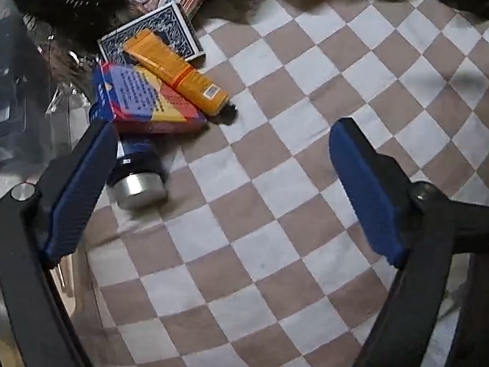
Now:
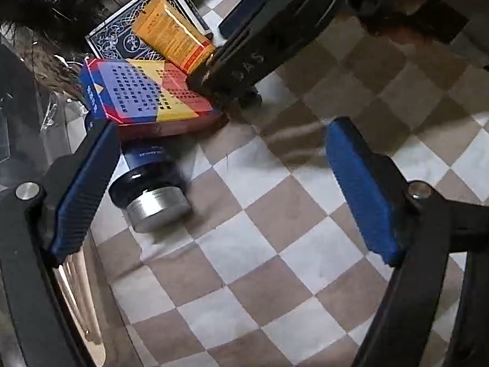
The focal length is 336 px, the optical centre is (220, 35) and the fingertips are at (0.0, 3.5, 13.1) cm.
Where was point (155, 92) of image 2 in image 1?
[153, 97]
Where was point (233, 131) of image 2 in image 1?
[211, 138]
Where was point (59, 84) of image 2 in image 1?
[67, 77]
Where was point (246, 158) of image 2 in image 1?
[217, 162]
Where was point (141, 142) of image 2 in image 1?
[136, 135]
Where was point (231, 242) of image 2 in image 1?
[193, 228]
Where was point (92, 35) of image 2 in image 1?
[103, 39]
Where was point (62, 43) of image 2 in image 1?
[76, 42]
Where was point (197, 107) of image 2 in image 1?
[186, 113]
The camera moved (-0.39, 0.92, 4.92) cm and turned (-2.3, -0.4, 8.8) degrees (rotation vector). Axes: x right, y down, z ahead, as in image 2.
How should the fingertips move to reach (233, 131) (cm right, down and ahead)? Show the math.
Match in image 1: (211, 138)
Lens distortion: small
With the camera's turn undone = (211, 138) rotated by (2.3, 0.4, -8.8) degrees = (228, 123)
Disparity in y = 123 − 131 = -8 px, too small to triangulate
Depth ≈ 22.7 cm
Right of the camera ≈ 0.9 cm
Down from the camera ≈ 6.7 cm
From the fingertips = (right, down, depth) − fingertips = (0.9, 6.7, 22.7) − (0.0, 3.5, 13.1) = (0.9, 3.2, 9.6) cm
Would the fingertips close on that exact spot? no
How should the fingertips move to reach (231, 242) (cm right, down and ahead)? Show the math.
Match in image 1: (193, 228)
Lens distortion: noticeable, but triangulation still works here
With the camera's turn undone = (193, 228) rotated by (2.3, 0.4, -8.8) degrees = (224, 212)
Disparity in y = 212 − 242 = -30 px
Pixels from centre = 212 − 35 = 177 px
Depth = (focal length × move down − pixels from centre × move ahead) ÷ disparity = (336 × 0.92 − 177 × 4.92) ÷ (-30) = (309.12 − 870.84) ÷ (-30) = -561.72 ÷ (-30) = 18.7 cm
Right of the camera ≈ 0.7 cm
Down from the camera ≈ 13.4 cm
From the fingertips = (right, down, depth) − fingertips = (0.7, 13.4, 18.7) − (0.0, 3.5, 13.1) = (0.7, 9.9, 5.6) cm
Would the fingertips close on that exact spot? no
